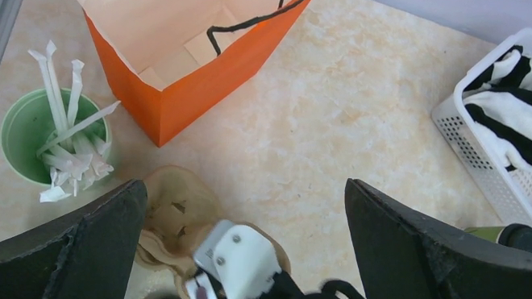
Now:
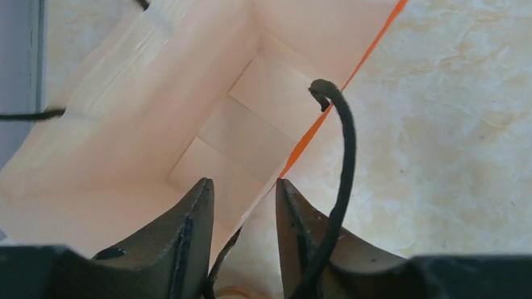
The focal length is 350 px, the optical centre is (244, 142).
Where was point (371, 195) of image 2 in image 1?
[270, 142]
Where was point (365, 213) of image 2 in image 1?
[263, 154]
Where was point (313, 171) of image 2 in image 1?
[233, 117]
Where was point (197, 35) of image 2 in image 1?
out of view
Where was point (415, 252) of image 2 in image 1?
[291, 188]
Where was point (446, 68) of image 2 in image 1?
[328, 73]
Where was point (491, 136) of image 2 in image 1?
[347, 122]
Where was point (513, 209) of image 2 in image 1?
[353, 171]
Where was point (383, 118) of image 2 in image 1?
[286, 93]
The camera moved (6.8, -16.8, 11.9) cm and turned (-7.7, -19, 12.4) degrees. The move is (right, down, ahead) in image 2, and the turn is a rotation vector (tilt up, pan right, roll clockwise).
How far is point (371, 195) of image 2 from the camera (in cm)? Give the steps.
Match in image 1: (270, 142)
Lens distortion: small
With the camera's turn undone = (270, 142) rotated by (7.7, 19, -12.4) degrees = (388, 73)
Disparity in y = 73 − 195 = -122 px
Pixels from centre = 73 − 142 = -69 px
Depth = (focal length × move down − pixels from centre × move ahead) / disparity = (350 × (-16.8) − (-69) × 11.9) / (-122) = (-5880 − (-821.1)) / (-122) = -5058.9 / (-122) = 41.5 cm
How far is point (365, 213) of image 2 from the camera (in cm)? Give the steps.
Match in image 1: (263, 154)
Lens distortion: small
With the camera's turn undone = (263, 154) rotated by (7.7, 19, -12.4) degrees = (383, 88)
Disparity in y = 88 − 213 = -125 px
Pixels from centre = 88 − 142 = -54 px
Depth = (focal length × move down − pixels from centre × move ahead) / disparity = (350 × (-16.8) − (-54) × 11.9) / (-125) = (-5880 − (-642.6)) / (-125) = -5237.4 / (-125) = 41.9 cm
